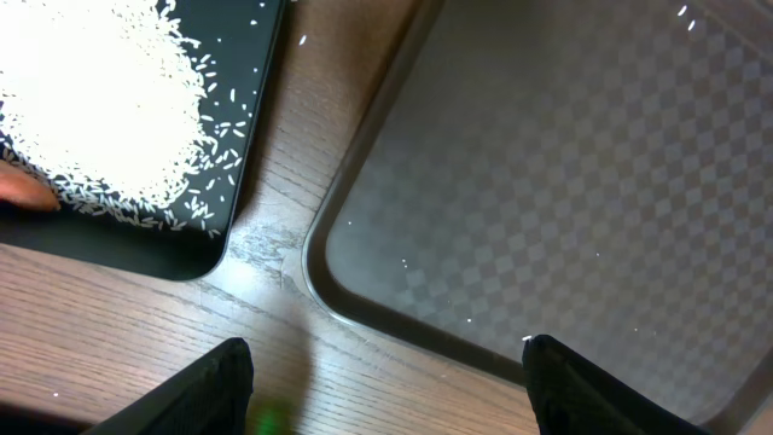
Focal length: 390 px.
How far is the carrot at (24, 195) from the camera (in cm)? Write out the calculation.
Real size ~ 1.6 cm
Edges: (19, 205), (33, 179)
Size in pixels = sqrt((33 - 19)**2 + (205 - 179)**2) = 30 px
Distance from the camera = focal length * real size / size in pixels = 390 * 1.6 / 30 = 20.8 cm
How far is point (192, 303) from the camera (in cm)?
25.8
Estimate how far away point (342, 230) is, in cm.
25.9
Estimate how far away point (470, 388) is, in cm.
30.8
